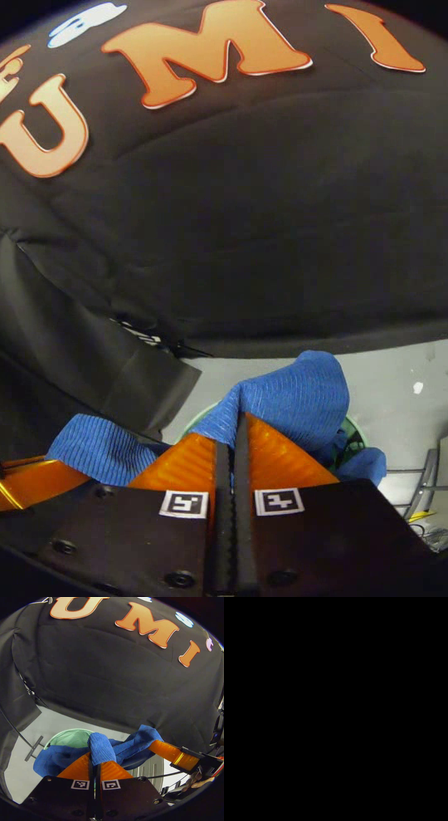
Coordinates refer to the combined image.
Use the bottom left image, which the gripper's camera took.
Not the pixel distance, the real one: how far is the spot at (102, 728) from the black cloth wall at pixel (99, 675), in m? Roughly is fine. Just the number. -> 0.79
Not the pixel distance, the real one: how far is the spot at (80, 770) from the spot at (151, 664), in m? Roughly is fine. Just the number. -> 0.69
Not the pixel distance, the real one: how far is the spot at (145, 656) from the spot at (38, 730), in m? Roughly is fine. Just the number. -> 1.31
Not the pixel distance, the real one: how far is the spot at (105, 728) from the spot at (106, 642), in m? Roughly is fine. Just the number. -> 1.02
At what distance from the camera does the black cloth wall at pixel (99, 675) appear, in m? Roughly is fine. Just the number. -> 0.62
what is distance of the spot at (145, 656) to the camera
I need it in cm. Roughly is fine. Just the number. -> 52
